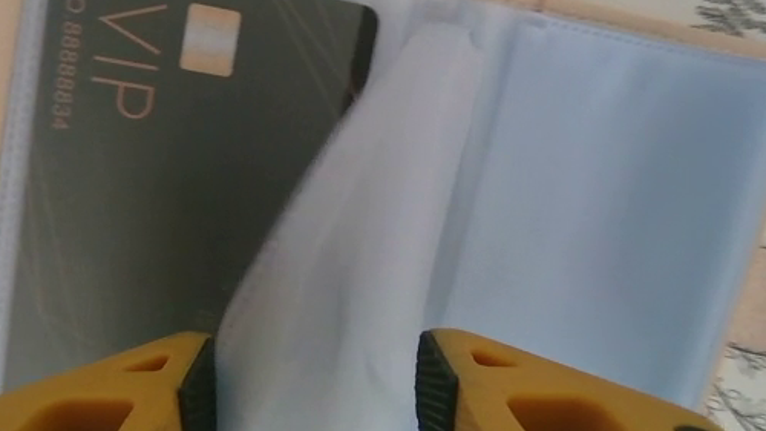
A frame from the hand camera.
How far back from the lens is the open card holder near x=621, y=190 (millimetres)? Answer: Around 119 millimeters
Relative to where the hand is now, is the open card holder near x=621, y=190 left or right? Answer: Right
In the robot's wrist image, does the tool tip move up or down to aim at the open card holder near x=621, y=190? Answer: Up
